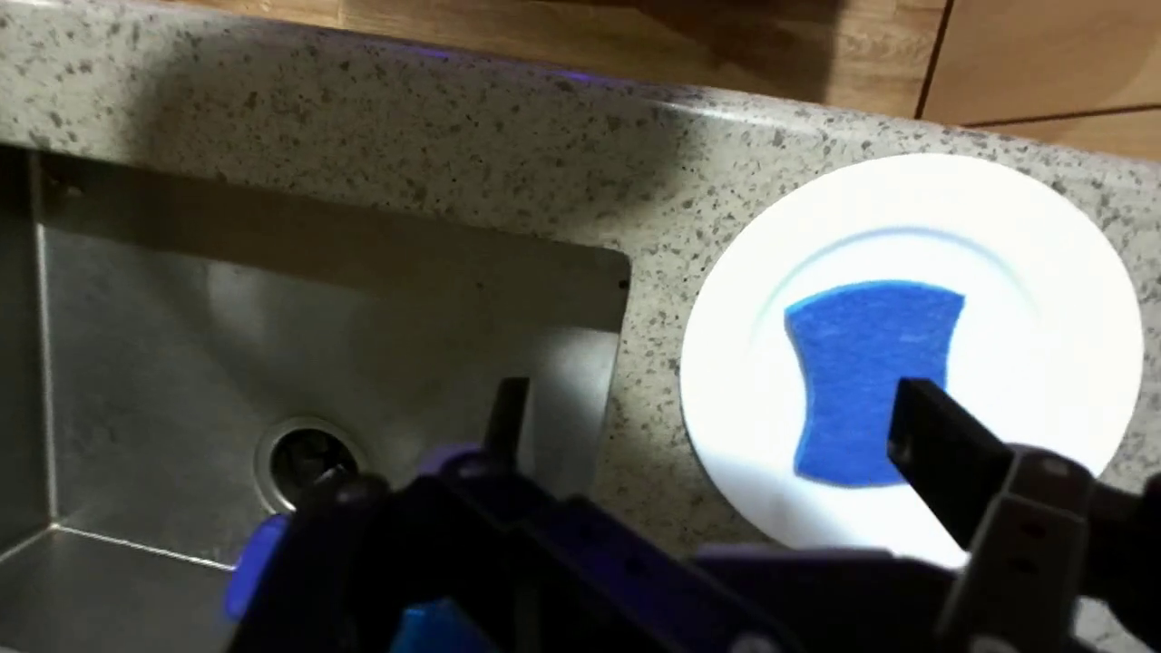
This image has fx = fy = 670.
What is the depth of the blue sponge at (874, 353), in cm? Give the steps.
Real size: about 11.0 cm
Opposite edges: (874, 282), (874, 485)
Apparent size = 485 - 282 = 203 px
Depth = focal length * real size / apparent size = 670 * 11.0 / 203 = 36.3 cm
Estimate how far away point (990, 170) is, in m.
0.32
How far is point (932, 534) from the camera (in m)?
0.36
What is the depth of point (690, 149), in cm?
34.4
